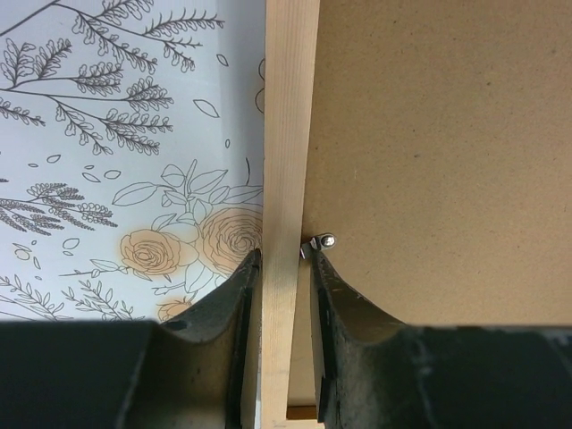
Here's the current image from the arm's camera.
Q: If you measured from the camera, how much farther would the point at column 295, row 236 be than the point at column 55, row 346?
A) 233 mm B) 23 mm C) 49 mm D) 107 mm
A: D
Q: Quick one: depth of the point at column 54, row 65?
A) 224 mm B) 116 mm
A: B
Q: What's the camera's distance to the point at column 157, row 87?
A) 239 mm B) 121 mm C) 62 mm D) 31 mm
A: B
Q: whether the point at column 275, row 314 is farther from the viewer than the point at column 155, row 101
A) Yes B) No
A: A
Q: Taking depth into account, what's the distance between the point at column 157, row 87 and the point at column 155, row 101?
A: 5 mm
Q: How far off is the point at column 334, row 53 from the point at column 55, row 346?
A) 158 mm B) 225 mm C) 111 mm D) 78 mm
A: C
